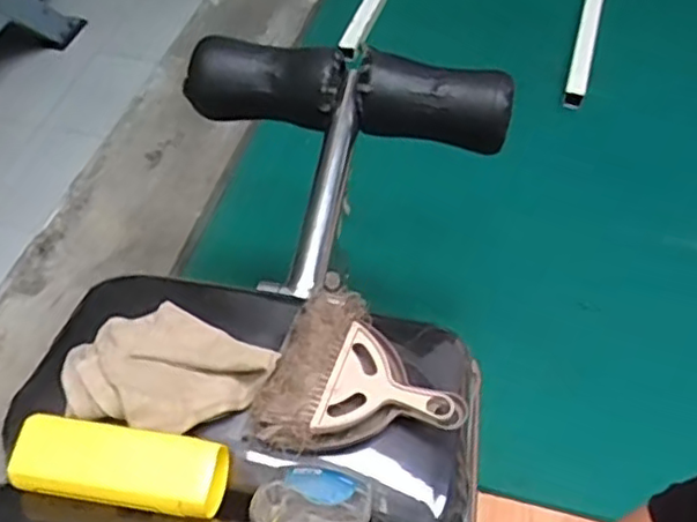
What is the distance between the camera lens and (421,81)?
1.05m

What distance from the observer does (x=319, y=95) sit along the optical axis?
1087 mm

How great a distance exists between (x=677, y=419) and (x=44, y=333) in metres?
1.52

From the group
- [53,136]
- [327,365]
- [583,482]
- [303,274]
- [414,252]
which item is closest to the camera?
[327,365]

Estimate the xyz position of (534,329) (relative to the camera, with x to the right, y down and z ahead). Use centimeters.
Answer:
(45.5, 16.8, 178.3)

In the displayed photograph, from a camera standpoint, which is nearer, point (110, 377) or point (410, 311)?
point (110, 377)

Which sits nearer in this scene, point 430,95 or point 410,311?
point 430,95

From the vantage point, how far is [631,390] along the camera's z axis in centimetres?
180.4

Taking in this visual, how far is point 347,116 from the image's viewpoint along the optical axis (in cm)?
108.1

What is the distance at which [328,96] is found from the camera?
3.547 ft

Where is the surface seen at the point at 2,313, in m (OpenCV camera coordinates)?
(-0.697, 0.106, 1.486)

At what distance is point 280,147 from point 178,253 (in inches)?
12.39

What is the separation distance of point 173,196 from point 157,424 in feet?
3.65

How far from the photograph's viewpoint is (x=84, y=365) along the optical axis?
72.0 centimetres

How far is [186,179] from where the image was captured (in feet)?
5.73

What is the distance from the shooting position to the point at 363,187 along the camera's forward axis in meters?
1.50

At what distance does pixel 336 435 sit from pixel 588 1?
174.5 cm

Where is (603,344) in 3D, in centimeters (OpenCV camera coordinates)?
(62.3, 20.4, 177.5)

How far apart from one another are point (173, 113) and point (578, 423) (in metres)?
1.28

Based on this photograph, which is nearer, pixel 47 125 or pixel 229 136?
pixel 229 136

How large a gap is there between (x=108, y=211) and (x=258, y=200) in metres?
0.39

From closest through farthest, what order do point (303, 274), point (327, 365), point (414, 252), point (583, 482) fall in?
point (327, 365) → point (303, 274) → point (414, 252) → point (583, 482)

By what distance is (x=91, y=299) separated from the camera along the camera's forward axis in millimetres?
872
